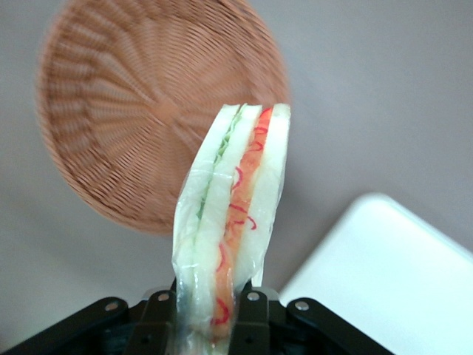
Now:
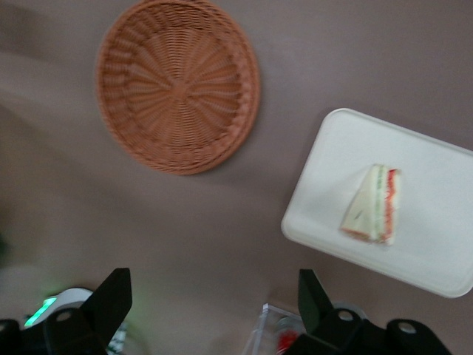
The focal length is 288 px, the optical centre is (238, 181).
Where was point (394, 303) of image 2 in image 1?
out of view
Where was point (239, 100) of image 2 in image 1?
hidden
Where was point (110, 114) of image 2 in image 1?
[52, 117]
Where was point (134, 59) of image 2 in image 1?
[111, 47]
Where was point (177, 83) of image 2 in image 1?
[164, 99]
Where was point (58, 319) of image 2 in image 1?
on the gripper
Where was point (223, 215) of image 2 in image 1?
hidden
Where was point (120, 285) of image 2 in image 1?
on the gripper
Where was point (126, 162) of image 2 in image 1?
[65, 184]
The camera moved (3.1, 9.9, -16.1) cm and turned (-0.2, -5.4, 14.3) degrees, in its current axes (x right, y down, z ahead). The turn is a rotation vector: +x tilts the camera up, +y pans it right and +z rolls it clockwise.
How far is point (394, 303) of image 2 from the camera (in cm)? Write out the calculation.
In image 1: out of view, so can't triangulate
Estimated depth ≈ 57.4 cm
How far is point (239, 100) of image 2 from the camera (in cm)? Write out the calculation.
In image 1: hidden, so can't triangulate
Estimated depth ≈ 50.9 cm
